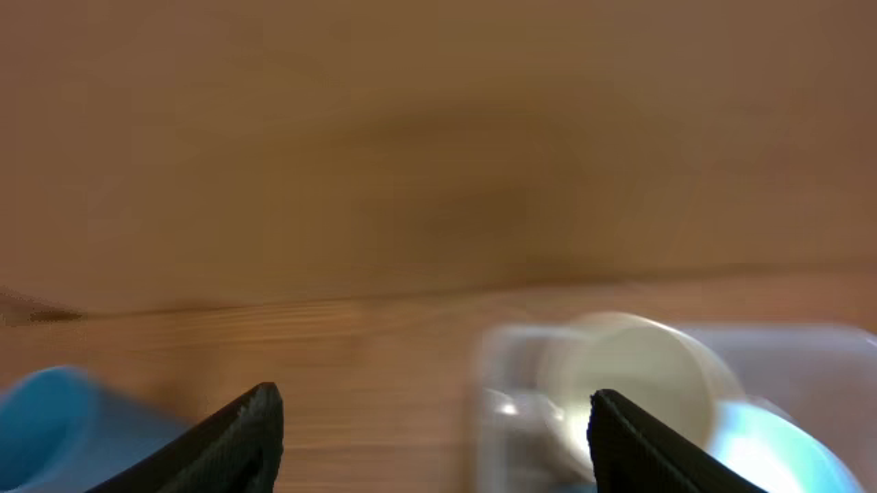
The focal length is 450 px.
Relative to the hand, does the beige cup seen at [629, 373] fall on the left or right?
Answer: right
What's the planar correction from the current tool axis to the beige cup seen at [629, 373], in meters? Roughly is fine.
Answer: right by 0.11 and down by 0.10
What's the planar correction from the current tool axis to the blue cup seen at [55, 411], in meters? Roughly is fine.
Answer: left by 0.33 and down by 0.22
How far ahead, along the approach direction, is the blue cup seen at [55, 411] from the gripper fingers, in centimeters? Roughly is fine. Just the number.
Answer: 20
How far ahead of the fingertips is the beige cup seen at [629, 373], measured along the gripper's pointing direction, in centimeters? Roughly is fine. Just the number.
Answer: 12
